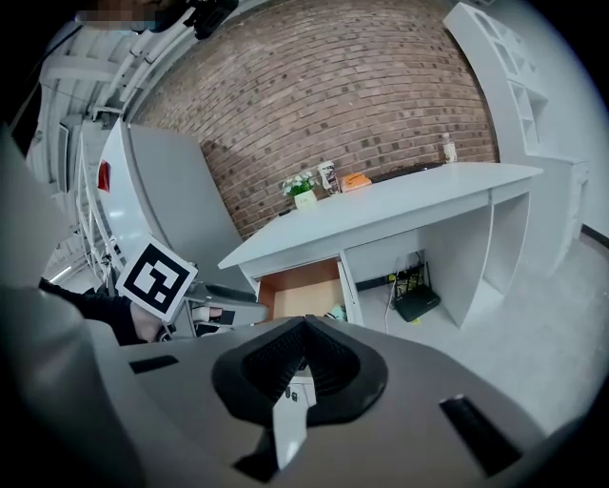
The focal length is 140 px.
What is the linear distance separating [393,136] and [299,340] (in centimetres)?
100.0

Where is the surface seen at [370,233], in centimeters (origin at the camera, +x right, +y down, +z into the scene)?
(15.9, -3.1, 33.5)

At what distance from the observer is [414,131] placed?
0.580 meters

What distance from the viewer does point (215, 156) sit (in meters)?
0.782

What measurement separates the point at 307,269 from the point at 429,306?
30.19 inches

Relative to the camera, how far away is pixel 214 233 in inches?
28.19

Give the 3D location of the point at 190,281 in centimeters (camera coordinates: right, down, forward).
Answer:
(-11.6, 3.7, 12.0)

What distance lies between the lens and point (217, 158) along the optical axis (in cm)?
78.6

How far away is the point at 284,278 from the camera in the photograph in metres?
0.456

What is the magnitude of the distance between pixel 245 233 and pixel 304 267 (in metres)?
0.743

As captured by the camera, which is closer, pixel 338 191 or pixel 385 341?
pixel 385 341

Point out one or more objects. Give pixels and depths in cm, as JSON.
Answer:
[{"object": "router", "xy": [416, 303], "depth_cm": 67.6}]

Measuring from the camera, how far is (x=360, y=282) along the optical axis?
0.975 metres

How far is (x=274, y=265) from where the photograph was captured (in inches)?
15.89

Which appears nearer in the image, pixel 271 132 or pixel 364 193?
pixel 364 193

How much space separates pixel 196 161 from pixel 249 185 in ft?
1.216

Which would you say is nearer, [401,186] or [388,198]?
[388,198]

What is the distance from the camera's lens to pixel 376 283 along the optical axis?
37.73 inches
